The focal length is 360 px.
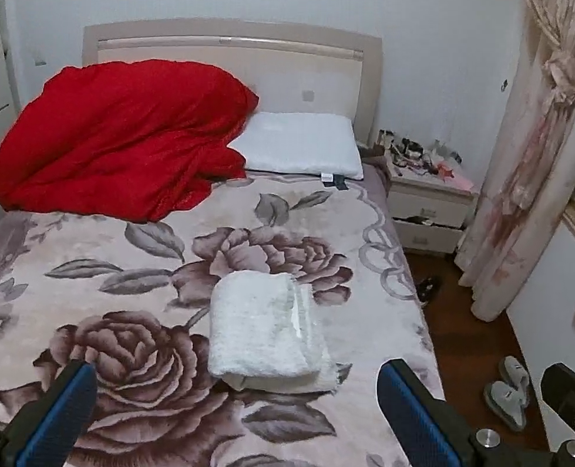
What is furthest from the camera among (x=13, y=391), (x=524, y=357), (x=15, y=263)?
(x=524, y=357)

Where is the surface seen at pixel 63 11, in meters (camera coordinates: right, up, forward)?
(-0.987, 1.082, 1.202)

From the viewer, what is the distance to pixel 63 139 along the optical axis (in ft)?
3.088

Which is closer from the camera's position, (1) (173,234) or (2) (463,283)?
(1) (173,234)

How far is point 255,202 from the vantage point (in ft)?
3.928

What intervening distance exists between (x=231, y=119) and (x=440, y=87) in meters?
1.058

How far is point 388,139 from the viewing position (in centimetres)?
166.9

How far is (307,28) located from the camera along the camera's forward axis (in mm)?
1372

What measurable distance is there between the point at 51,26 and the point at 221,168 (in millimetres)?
1165

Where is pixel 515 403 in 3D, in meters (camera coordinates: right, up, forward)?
(0.916, -0.624, 1.077)

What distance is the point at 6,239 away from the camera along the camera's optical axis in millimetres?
891

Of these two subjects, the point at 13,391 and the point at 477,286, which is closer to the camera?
the point at 13,391

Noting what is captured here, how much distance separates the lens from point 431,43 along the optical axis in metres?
1.450

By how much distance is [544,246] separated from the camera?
1.226 metres

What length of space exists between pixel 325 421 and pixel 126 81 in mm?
1124

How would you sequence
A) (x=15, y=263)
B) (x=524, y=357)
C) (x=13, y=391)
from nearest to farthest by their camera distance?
1. (x=13, y=391)
2. (x=15, y=263)
3. (x=524, y=357)

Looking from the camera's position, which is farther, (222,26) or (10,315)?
(222,26)

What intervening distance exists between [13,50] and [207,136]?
1222 mm

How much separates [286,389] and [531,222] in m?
1.167

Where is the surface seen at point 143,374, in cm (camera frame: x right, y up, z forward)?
(-29.3, -28.9, 65.6)

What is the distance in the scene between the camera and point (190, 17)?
4.369 ft

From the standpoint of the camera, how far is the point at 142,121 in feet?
3.400

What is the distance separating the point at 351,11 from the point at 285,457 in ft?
5.372
